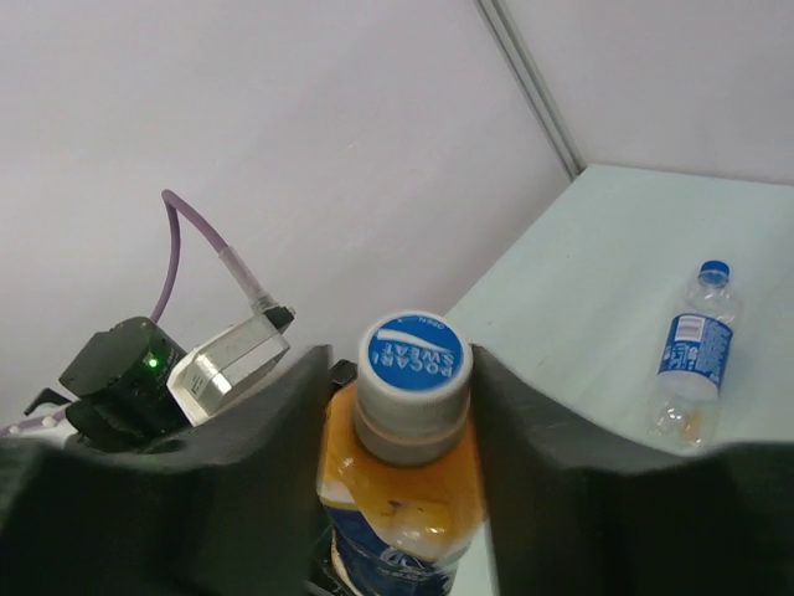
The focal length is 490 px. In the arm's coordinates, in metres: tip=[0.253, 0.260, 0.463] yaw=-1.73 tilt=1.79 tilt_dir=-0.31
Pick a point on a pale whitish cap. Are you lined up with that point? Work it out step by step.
Pale whitish cap: at (414, 359)
Spot straight below the gripper: below the picture
Offset right in the picture ≈ 0.014 m
Offset up in the picture ≈ -0.022 m (measured parallel to the ground, though from here the point appears above the landing spot)
Picture right, in the arm's axes = (cos(yaw), sin(yaw)) = (cos(-1.73), sin(-1.73)) = (-0.159, -0.987)
Picture up, in the arm's axes = (-sin(yaw), cos(yaw)) = (0.987, -0.159)
Move = offset right * picture right + offset up * picture up = 0.014 * (-0.159, -0.987) + (-0.022) * (0.987, -0.159) = (-0.024, -0.010) m
Goal = tip + move = (0.253, 0.260) + (-0.024, -0.010) = (0.229, 0.250) m
Length of the move = sqrt((-0.024)^2 + (-0.010)^2) = 0.026 m
Lined up (within 0.02 m)? 0.026 >= 0.02, so no
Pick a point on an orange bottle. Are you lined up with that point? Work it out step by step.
Orange bottle: at (398, 487)
Spot straight below the gripper: below the picture
Offset right in the picture ≈ -0.011 m
Offset up in the picture ≈ -0.033 m (measured parallel to the ground, though from here the point appears above the landing spot)
Picture right, in the arm's axes = (cos(yaw), sin(yaw)) = (cos(-1.73), sin(-1.73)) = (-0.159, -0.987)
Picture up, in the arm's axes = (-sin(yaw), cos(yaw)) = (0.987, -0.159)
Move = offset right * picture right + offset up * picture up = -0.011 * (-0.159, -0.987) + (-0.033) * (0.987, -0.159) = (-0.031, 0.016) m
Goal = tip + move = (0.253, 0.260) + (-0.031, 0.016) = (0.222, 0.276) m
Length of the move = sqrt((-0.031)^2 + 0.016^2) = 0.035 m
Lined up (within 0.02 m)? 0.035 >= 0.02, so no
